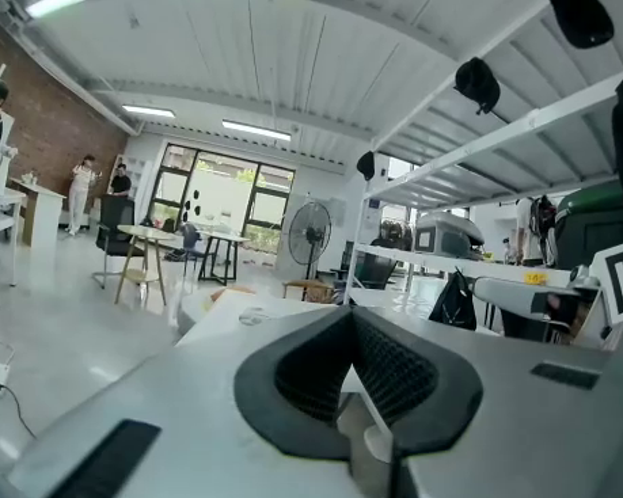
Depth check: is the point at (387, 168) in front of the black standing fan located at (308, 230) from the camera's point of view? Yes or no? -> No.
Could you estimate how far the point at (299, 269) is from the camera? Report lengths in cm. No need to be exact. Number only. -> 446
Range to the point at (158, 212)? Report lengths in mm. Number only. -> 4734
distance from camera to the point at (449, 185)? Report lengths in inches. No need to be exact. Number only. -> 38
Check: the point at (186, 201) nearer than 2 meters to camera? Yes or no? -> No.
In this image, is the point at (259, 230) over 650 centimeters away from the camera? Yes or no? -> No.
